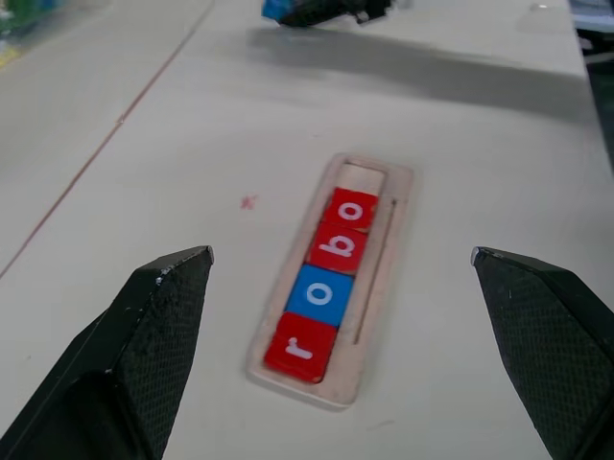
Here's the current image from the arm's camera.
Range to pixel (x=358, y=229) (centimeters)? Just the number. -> 23.5
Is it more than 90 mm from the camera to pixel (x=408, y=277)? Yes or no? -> Yes
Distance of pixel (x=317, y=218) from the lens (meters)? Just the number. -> 0.245
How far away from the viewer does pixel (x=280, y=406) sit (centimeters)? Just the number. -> 18.4
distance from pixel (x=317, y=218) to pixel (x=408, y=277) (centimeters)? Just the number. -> 6.7
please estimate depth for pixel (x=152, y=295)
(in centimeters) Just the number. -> 6.9
